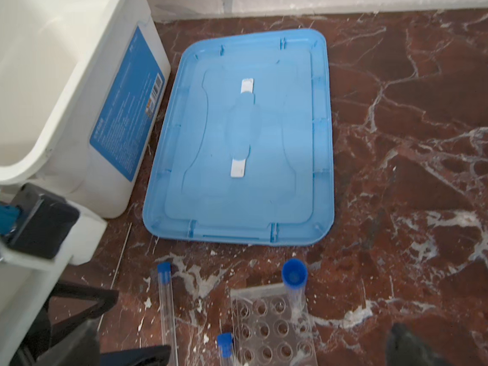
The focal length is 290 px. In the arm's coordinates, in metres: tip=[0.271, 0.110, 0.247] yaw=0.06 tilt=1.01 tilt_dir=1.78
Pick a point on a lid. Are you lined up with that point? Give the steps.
Lid: at (241, 175)
Where the gripper would land if lowered straight down: (287, 345)
Gap right in the picture ≈ -0.044 m
Gap up in the picture ≈ 0.187 m
Picture right, in the arm's axes = (cos(yaw), sin(yaw)) = (cos(0.06), sin(0.06)) = (0.998, 0.060)
Picture up, in the arm's axes = (-sin(yaw), cos(yaw)) = (-0.060, 0.998)
Move = gap right × picture right + gap up × picture up = -0.044 × (0.998, 0.060) + 0.187 × (-0.060, 0.998) = (-0.055, 0.184) m
Target = tip + move = (0.271, 0.110) + (-0.055, 0.184) = (0.216, 0.294) m
Distance to move = √((-0.055)² + 0.184²) = 0.192 m
Lined up (within 0.02 m)? 0.192 ≥ 0.02, so no
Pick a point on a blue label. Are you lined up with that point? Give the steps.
Blue label: at (120, 131)
Where the gripper would land if lowered straight down: (287, 345)
Gap right in the picture ≈ -0.191 m
Gap up in the picture ≈ 0.229 m
Picture right, in the arm's axes = (cos(yaw), sin(yaw)) = (cos(0.06), sin(0.06)) = (0.998, 0.060)
Picture up, in the arm's axes = (-sin(yaw), cos(yaw)) = (-0.060, 0.998)
Move = gap right × picture right + gap up × picture up = -0.191 × (0.998, 0.060) + 0.229 × (-0.060, 0.998) = (-0.204, 0.217) m
Target = tip + move = (0.271, 0.110) + (-0.204, 0.217) = (0.067, 0.327) m
Distance to move = √((-0.204)² + 0.217²) = 0.298 m
Lined up (within 0.02 m)? 0.298 ≥ 0.02, so no
